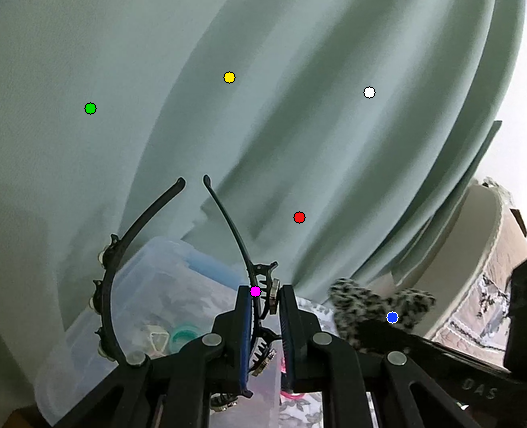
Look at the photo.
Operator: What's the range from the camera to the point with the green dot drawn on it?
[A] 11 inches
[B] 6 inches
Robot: B
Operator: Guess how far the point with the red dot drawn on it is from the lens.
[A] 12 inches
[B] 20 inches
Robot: B
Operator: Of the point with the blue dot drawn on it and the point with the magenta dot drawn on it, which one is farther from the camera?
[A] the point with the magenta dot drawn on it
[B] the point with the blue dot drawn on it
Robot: B
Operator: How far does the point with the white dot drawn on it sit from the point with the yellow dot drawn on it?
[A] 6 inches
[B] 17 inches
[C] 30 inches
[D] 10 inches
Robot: D
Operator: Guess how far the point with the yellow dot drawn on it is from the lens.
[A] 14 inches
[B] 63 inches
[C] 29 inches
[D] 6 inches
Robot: A
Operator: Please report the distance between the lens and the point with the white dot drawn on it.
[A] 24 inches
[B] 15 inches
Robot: B
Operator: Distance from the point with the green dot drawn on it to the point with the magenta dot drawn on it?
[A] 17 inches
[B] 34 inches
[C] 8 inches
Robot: C
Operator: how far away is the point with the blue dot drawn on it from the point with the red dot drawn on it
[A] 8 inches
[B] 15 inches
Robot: B
